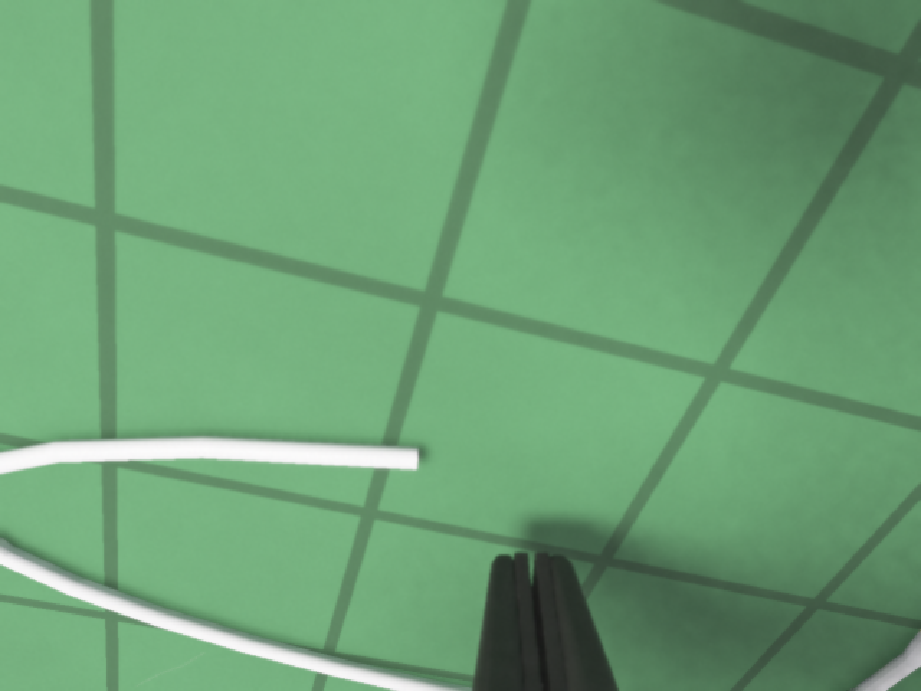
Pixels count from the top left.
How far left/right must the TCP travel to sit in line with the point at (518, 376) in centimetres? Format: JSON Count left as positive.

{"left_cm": 0.2}

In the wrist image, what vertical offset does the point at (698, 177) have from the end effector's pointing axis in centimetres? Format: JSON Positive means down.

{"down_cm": -5.5}

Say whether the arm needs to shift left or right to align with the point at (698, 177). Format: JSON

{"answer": "right"}

